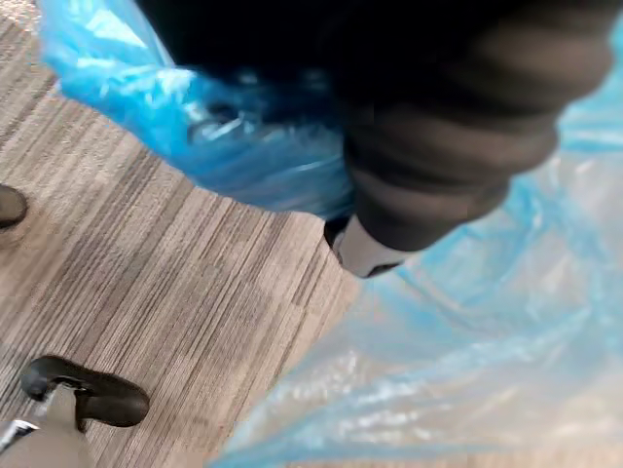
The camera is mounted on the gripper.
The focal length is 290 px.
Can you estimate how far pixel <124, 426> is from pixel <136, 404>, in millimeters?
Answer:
approximately 43 mm
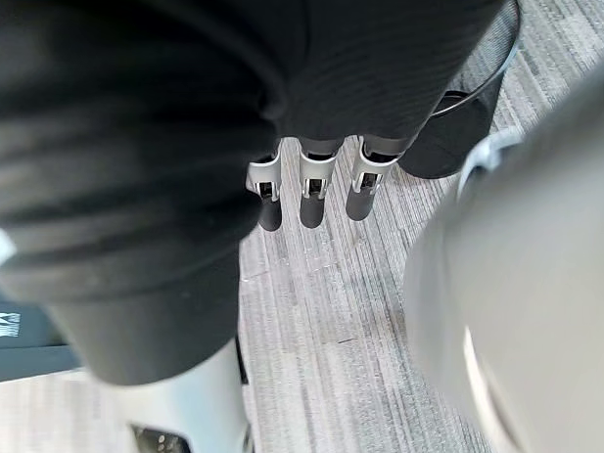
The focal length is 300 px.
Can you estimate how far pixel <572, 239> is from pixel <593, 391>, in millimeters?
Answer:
approximately 49 mm
